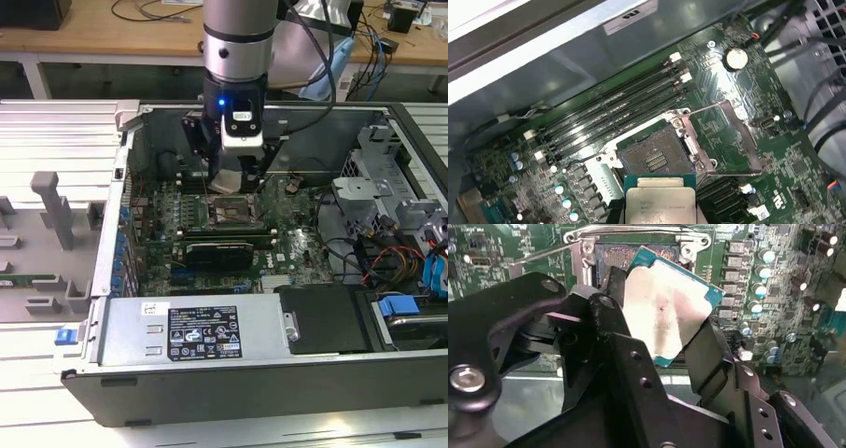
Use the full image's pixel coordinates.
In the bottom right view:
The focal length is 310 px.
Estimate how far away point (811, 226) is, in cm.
21.1
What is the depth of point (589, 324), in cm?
10.6
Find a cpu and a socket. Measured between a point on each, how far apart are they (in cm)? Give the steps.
Cpu: pixel (665, 311), depth ~ 14.3 cm
Socket: pixel (625, 255), depth ~ 22.1 cm
Difference across the image ~ 4.8 cm
Depth difference = 22.1 - 14.3 = 7.8 cm
Distance = sqrt(difference across the image**2 + depth difference**2) = sqrt(4.8**2 + 7.8**2) = 9.2 cm
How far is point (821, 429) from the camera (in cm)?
10.2
